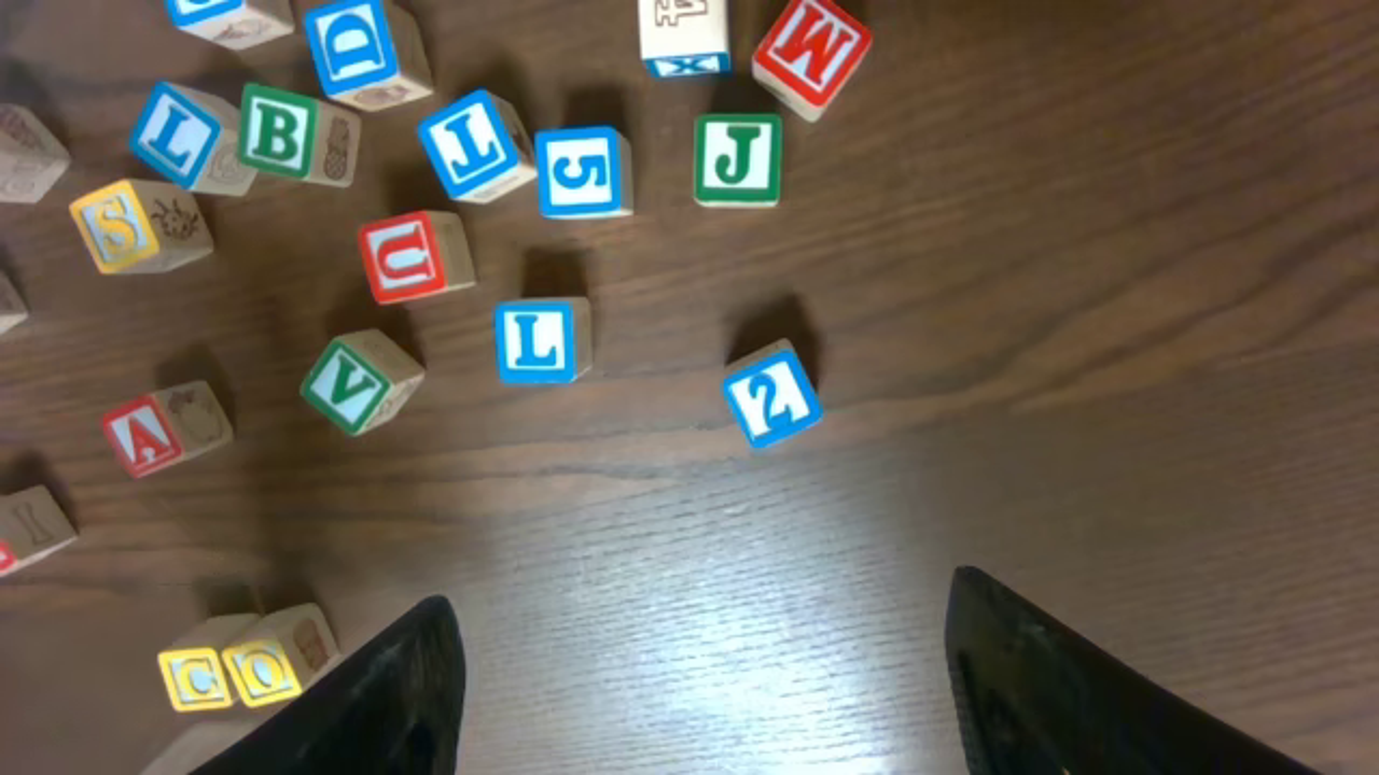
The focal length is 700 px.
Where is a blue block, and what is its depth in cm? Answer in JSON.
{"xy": [768, 390], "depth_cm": 25.9}
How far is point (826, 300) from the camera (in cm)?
28.0
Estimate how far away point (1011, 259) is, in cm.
27.0
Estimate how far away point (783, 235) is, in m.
0.277
